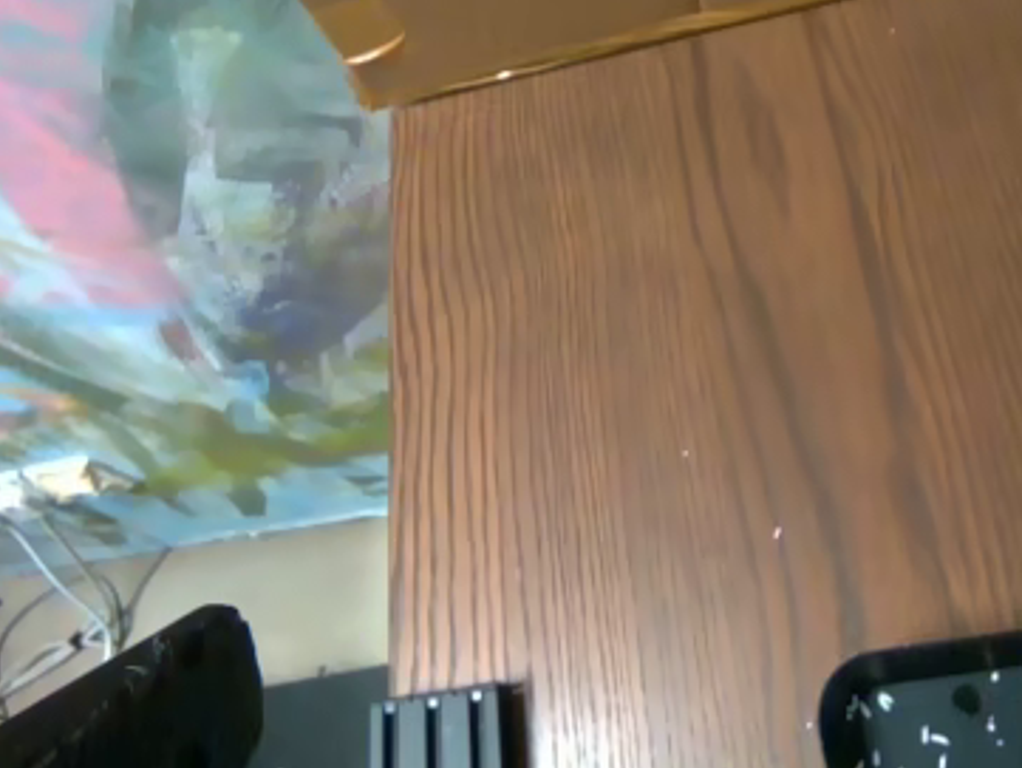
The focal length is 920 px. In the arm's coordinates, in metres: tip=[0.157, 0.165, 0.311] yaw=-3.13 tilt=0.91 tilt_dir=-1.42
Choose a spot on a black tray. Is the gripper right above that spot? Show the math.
Black tray: pixel (929, 741)
Where the gripper would land: (767, 738)
Offset right in the picture ≈ 0.066 m
Offset up in the picture ≈ -0.001 m
Picture right, in the arm's axes = (cos(yaw), sin(yaw)) = (cos(-3.13), sin(-3.13)) = (-1.000, -0.012)
Picture up, in the arm's axes = (-sin(yaw), cos(yaw)) = (0.012, -1.000)
Move = offset right × picture right + offset up × picture up = 0.066 × (-1.000, -0.012) + (-0.001) × (0.012, -1.000) = (-0.066, 0.000) m
Target = tip + move = (0.157, 0.165) + (-0.066, 0.000) = (0.091, 0.165) m
Length of the move = √((-0.066)² + 0.000²) = 0.066 m
Lined up (within 0.02 m)? 0.066 ≥ 0.02, so no
